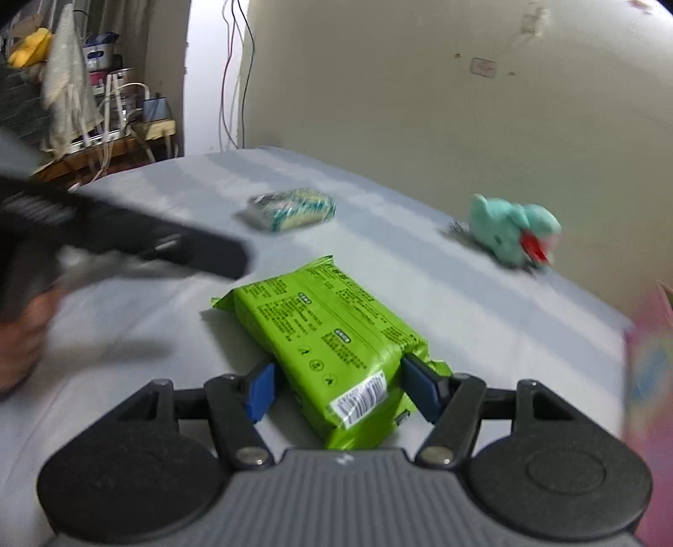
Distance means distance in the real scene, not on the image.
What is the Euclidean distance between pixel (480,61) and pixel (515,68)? about 4.6 cm
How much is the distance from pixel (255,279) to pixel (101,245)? about 15.3 cm
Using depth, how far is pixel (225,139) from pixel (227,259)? about 69.5 cm
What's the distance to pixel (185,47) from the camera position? about 46.4 cm
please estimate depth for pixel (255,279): about 22.6 cm
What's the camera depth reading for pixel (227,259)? about 11.9 cm
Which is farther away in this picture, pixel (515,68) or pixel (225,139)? pixel (225,139)
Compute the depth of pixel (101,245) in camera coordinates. about 7.3 cm
